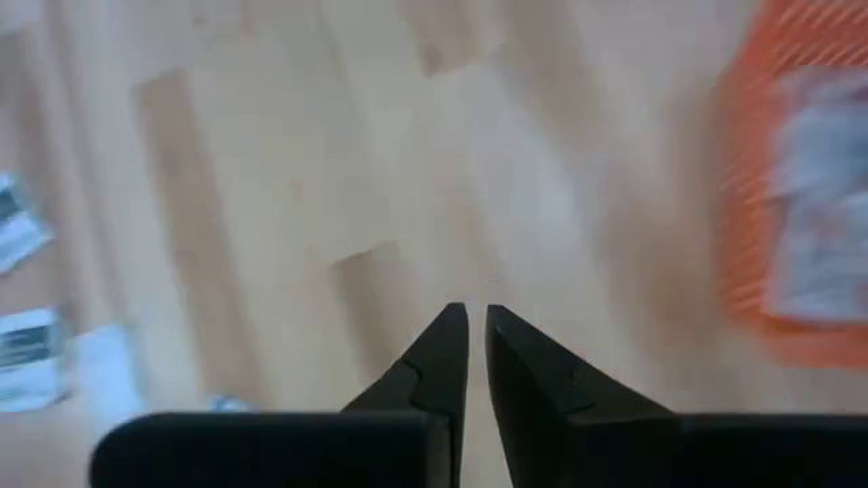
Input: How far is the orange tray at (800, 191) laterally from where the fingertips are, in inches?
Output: 5.9 in right
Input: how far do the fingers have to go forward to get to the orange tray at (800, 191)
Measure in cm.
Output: 9.3 cm
